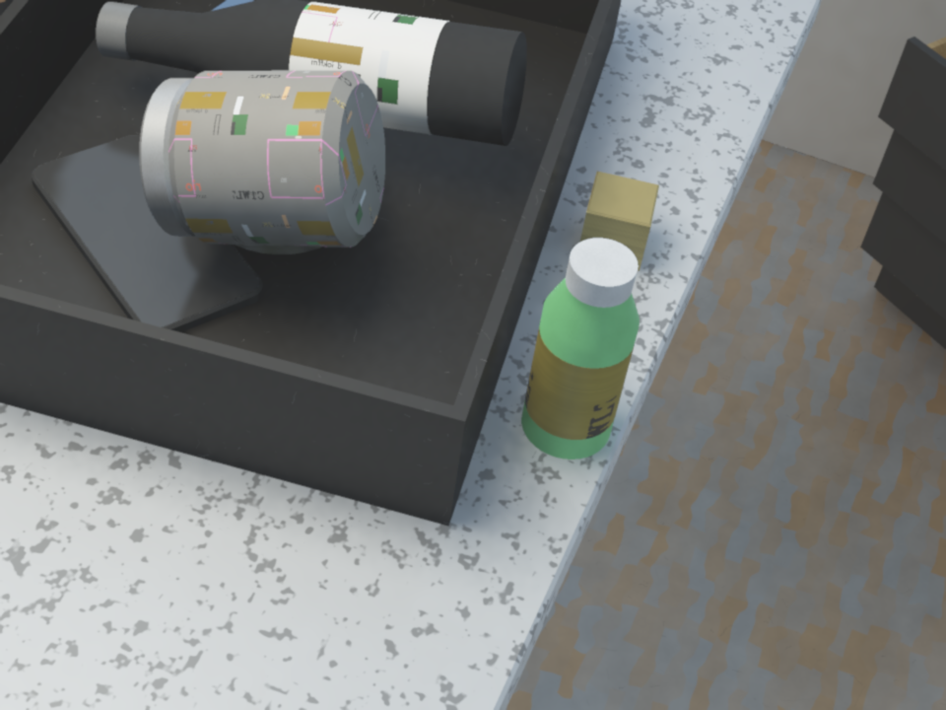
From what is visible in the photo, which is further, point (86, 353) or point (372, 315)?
point (372, 315)

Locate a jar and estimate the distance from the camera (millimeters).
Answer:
(264,158), 684 millimeters

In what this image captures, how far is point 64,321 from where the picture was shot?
659 millimetres

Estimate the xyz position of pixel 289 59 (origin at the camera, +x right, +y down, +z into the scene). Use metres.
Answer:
(-0.096, -0.154, 0.793)

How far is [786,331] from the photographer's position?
84.02 inches

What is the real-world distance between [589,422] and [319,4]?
0.276m

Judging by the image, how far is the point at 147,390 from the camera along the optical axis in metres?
0.678

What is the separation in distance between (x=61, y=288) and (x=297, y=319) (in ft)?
0.391

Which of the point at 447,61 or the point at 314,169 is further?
the point at 447,61

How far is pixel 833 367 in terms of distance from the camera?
6.879 ft

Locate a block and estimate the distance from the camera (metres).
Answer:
[621,212], 0.798 metres

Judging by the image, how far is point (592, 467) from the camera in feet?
2.378

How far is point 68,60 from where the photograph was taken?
34.34 inches

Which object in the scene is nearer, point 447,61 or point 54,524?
point 54,524

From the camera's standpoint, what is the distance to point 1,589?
2.122 ft

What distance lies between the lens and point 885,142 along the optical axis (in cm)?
233.0

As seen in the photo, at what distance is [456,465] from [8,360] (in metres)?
0.211

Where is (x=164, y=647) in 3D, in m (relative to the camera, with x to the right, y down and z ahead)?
(-0.129, 0.122, 0.636)

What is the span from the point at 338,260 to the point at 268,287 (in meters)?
0.042
